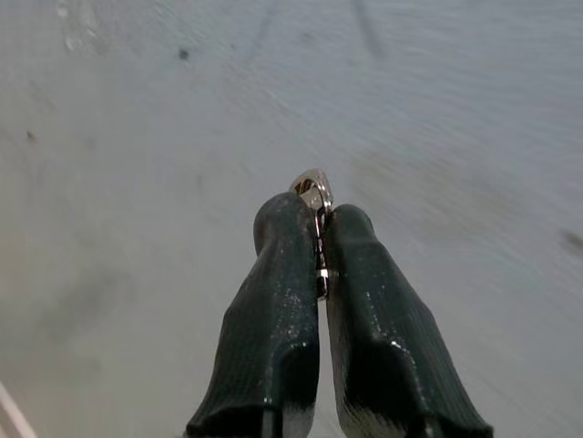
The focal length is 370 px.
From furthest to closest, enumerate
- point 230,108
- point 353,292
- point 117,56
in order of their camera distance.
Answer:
point 117,56 → point 230,108 → point 353,292

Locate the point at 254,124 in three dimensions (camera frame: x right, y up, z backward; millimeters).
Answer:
(-26, 54, -235)

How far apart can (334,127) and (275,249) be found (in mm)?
142

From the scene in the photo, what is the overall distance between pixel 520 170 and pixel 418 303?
0.126 metres

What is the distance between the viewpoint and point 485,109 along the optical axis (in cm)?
16.4

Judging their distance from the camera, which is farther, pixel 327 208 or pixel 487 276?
pixel 487 276

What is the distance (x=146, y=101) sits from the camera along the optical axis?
290mm

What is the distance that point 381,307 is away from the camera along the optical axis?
0.204 feet

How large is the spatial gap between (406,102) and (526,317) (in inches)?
4.49

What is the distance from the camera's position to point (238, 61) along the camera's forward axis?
0.767 ft

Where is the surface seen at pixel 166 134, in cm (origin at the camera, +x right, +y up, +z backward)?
(-10.0, 5.7, -28.4)

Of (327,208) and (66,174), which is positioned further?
(66,174)

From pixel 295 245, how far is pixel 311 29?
0.536 feet

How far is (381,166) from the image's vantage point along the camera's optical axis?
0.195 meters

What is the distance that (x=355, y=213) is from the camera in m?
0.093

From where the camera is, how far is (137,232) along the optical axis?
0.332m

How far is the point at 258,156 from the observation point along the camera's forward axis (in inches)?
9.38
